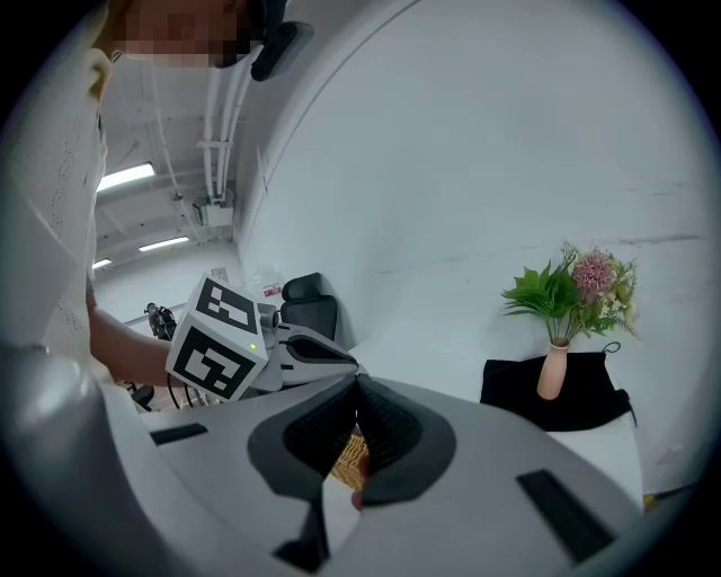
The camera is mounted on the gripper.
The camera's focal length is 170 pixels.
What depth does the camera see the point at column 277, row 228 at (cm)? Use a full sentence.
In camera coordinates, the point at column 277, row 228 has a depth of 134.6 cm.
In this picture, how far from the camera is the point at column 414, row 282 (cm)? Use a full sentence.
The distance between the lens and the point at column 414, row 282 is 56.1 cm.
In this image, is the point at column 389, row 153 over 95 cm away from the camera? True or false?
False
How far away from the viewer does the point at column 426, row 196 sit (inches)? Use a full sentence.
The estimated depth of the point at column 426, row 196 from the camera is 17.8 in.
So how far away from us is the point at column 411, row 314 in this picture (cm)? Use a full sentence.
The point at column 411, row 314 has a depth from the camera of 59.6 cm.
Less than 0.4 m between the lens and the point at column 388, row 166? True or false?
False
